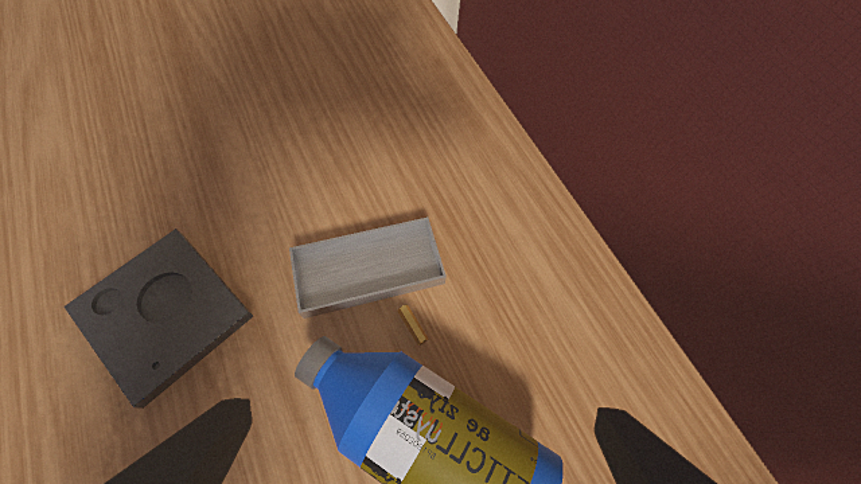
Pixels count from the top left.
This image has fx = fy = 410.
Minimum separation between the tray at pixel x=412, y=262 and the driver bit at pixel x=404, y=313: 1.0 cm
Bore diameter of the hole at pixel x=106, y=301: 2.0 cm
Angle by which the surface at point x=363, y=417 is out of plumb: 73°
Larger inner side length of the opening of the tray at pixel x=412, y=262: 10.5 cm
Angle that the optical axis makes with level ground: 65°
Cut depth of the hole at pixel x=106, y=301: 0.5 cm
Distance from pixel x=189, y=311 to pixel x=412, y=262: 16.4 cm
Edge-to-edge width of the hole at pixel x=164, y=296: 3.8 cm
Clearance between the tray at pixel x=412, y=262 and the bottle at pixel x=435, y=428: 2.9 cm
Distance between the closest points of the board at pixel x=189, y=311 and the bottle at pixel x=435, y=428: 6.4 cm
